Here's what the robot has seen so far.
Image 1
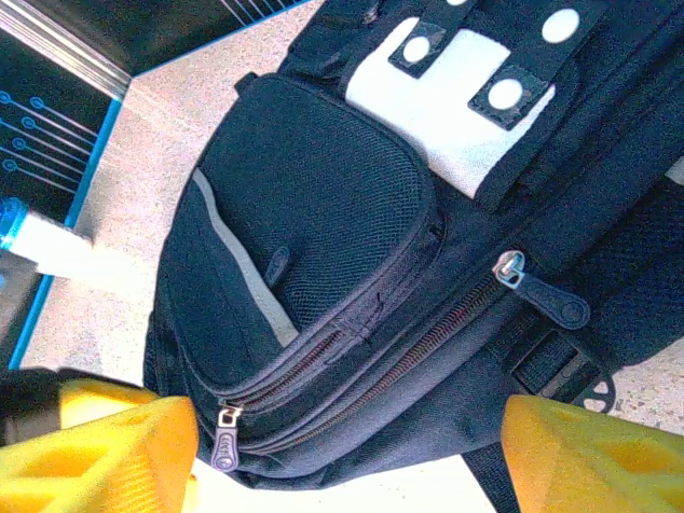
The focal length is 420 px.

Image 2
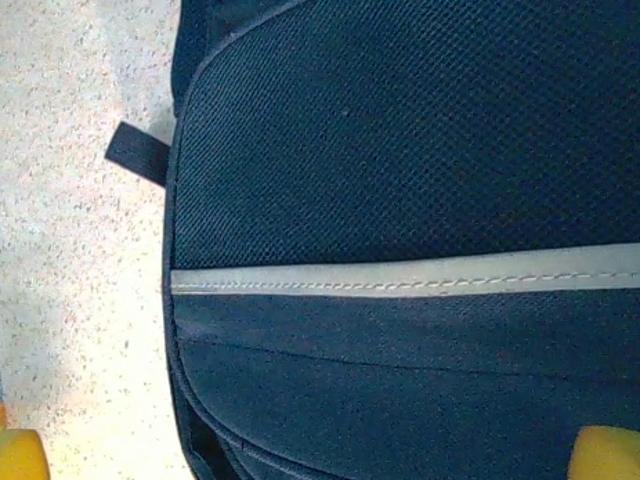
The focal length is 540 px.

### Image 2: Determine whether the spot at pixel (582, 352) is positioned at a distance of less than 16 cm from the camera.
Yes

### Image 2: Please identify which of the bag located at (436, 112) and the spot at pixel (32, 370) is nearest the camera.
bag located at (436, 112)

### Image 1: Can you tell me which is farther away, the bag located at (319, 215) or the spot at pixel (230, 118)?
spot at pixel (230, 118)

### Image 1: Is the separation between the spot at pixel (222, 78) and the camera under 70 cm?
Yes

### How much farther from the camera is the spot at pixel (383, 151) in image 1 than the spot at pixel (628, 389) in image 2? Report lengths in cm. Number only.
8.9

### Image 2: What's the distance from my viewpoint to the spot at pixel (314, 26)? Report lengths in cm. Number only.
17.8

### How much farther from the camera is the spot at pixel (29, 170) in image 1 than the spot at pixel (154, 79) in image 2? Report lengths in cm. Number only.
29.5

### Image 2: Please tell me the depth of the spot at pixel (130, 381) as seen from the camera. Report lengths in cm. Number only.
32.2

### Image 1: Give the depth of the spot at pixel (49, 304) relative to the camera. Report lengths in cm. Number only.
60.6

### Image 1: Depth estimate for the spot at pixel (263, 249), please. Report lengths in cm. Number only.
23.1

